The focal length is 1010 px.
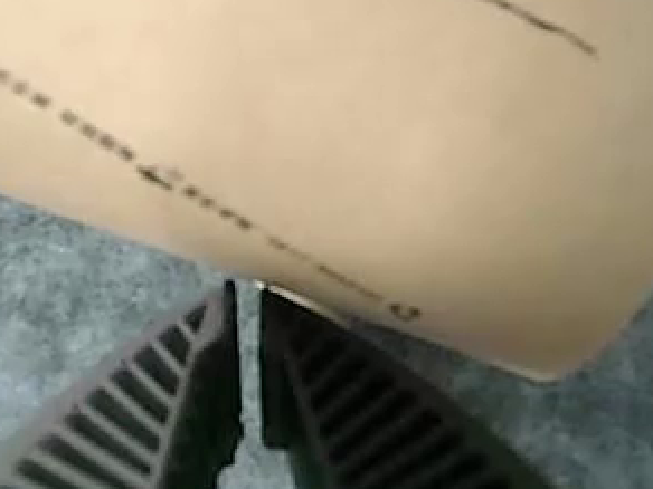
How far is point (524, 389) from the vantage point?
144 millimetres

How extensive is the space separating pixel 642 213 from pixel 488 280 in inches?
0.65

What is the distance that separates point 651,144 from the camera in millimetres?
98

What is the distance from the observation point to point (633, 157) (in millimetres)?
97

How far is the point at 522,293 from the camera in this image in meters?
0.103

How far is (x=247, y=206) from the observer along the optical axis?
0.099m

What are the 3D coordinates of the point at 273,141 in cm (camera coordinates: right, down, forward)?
(-0.5, -1.0, 9.5)

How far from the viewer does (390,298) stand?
0.343ft

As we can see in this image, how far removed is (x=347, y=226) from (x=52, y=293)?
66 millimetres

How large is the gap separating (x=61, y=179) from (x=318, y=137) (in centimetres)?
2.7

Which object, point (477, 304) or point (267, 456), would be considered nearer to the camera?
point (477, 304)

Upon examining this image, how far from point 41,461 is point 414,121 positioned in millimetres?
48

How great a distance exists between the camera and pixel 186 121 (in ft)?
0.309

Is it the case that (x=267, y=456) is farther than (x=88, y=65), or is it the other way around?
(x=267, y=456)

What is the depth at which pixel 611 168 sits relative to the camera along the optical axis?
97 mm

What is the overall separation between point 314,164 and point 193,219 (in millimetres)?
14

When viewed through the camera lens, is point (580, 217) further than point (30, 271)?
No

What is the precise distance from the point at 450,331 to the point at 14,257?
0.236ft

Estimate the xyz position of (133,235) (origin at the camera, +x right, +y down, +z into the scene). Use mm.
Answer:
(-21, -1, 108)

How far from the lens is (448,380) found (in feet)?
0.477

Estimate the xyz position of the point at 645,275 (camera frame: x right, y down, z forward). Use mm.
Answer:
(32, 3, 103)
